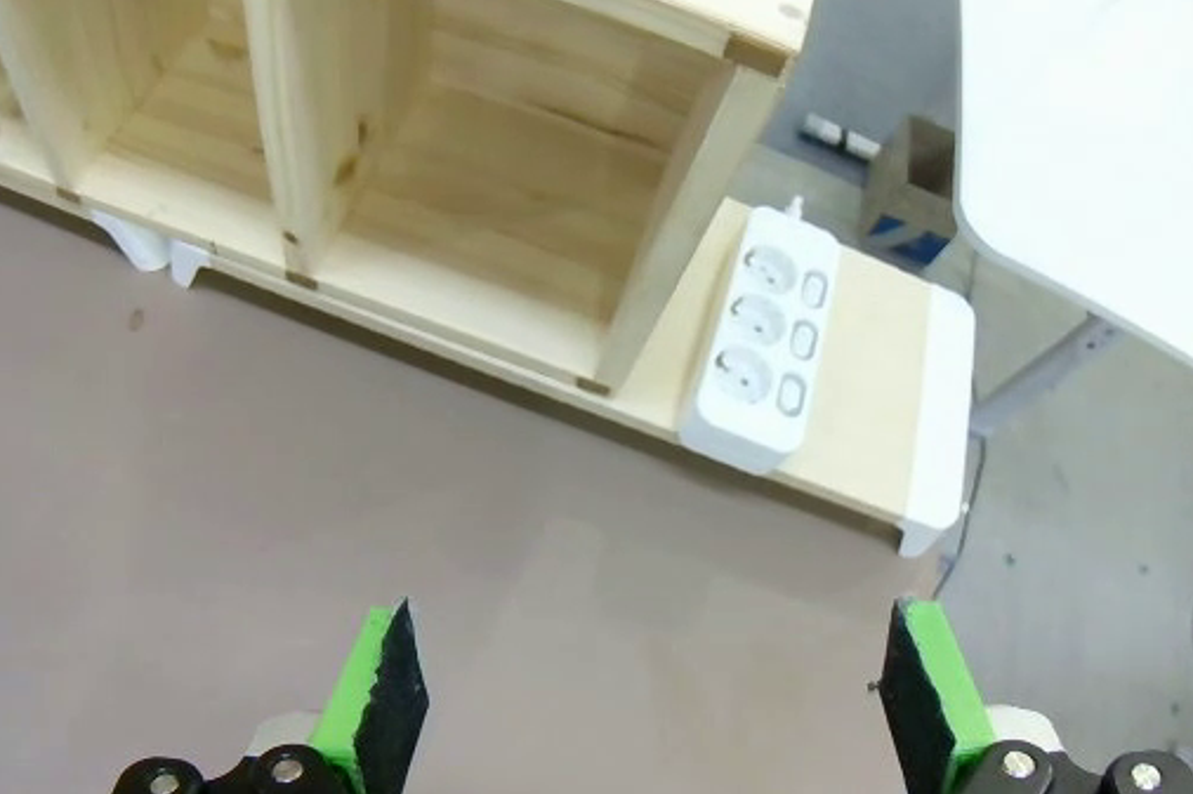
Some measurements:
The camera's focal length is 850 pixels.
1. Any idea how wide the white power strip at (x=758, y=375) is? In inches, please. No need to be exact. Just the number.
3
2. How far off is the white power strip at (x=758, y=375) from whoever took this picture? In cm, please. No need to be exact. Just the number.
50
